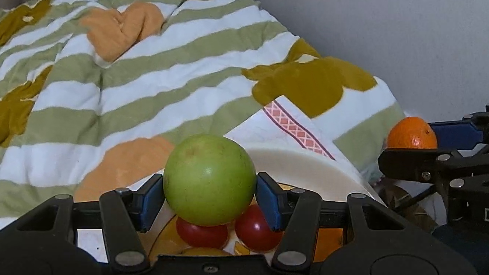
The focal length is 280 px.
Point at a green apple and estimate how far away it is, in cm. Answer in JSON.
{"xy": [210, 180], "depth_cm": 12.8}
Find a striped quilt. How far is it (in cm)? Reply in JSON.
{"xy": [123, 89], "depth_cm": 55.2}
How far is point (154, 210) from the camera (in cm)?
11.8
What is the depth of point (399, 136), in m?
0.136
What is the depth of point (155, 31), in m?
0.662
